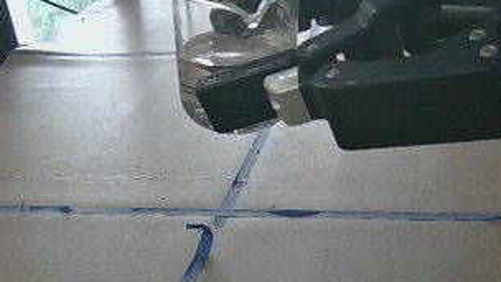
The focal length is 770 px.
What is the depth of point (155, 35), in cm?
105.0
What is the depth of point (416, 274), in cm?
49.7
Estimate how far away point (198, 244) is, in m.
0.560
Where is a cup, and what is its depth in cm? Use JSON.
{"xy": [246, 30], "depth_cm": 23.7}
